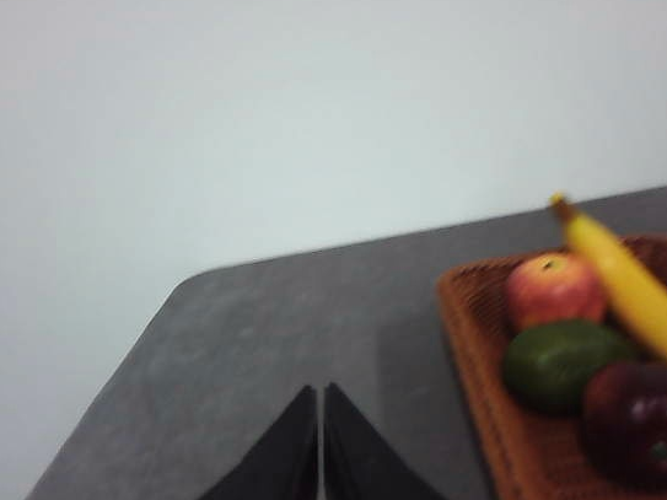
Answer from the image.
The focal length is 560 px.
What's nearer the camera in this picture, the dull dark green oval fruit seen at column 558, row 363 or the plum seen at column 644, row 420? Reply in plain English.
Going with the plum.

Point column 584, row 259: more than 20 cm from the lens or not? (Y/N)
Y

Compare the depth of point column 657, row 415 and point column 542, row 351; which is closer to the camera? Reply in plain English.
Point column 657, row 415 is the nearer one.

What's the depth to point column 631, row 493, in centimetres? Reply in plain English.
29.5 cm.

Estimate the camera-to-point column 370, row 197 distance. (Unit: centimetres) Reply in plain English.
Somewhere near 75.1 cm.

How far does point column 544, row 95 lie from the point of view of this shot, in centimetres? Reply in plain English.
It's 70.4 cm away.

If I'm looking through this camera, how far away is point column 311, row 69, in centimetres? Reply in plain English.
69.6 cm, roughly.

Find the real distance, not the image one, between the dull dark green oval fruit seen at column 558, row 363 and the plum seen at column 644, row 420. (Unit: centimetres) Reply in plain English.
~6.7 cm

